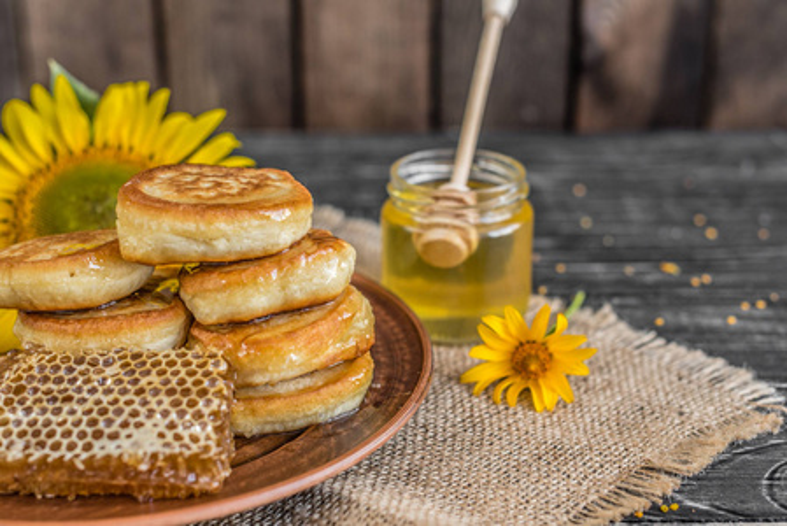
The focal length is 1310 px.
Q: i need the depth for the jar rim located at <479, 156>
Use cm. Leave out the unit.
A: 63
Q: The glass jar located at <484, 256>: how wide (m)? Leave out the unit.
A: 0.07
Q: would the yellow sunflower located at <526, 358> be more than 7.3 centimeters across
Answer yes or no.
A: No
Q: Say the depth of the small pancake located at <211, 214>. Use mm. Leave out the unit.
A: 466
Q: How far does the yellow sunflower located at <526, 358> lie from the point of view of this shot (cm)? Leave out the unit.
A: 54
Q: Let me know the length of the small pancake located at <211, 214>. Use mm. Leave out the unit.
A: 70
